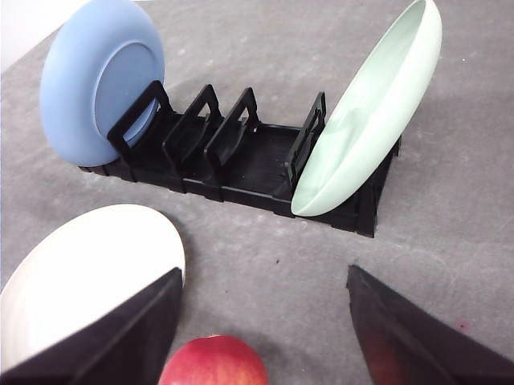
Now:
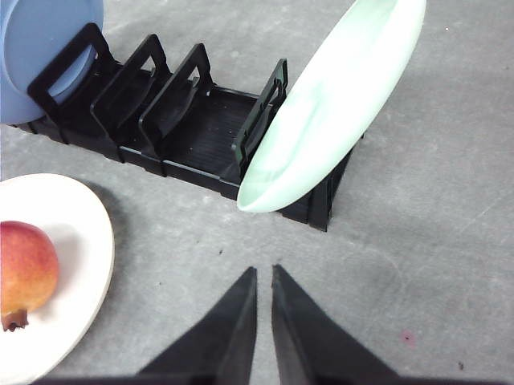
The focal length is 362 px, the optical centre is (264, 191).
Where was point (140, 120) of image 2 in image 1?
[205, 151]
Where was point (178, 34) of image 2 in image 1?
[224, 87]
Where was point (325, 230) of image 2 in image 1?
[372, 236]
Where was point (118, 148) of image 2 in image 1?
[182, 180]
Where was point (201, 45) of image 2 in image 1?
[250, 89]
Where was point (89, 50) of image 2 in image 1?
[153, 103]
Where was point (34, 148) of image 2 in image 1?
[107, 188]
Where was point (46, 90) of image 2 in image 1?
[123, 135]
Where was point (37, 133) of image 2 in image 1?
[109, 175]
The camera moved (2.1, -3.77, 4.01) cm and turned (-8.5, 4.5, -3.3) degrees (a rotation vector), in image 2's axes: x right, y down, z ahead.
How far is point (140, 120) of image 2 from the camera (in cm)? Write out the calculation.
Same point in image 1: (205, 151)
Lens distortion: small
With the camera's turn undone = (205, 151) rotated by (8.5, -4.5, 3.3) degrees = (177, 90)
Disparity in x = 177 - 140 = 37 px
Pixels from centre = 177 - 264 = -87 px
Depth = (focal length * move right - pixels from centre * move ahead) / disparity = (362 * 2.1 - (-87) * 4.01) / 37 = (760.2 - (-348.87)) / 37 = 1109.07 / 37 = 30.0 cm
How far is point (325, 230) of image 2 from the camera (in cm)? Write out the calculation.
Same point in image 1: (372, 236)
Lens distortion: small
With the camera's turn undone = (372, 236) rotated by (8.5, -4.5, 3.3) degrees = (340, 187)
Disparity in y = 187 - 230 = -43 px
Pixels from centre = 187 - 191 = -4 px
Depth = (focal length * move down - pixels from centre * move ahead) / disparity = (362 * (-3.77) - (-4) * 4.01) / (-43) = (-1364.74 - (-16.04)) / (-43) = -1348.7 / (-43) = 31.4 cm
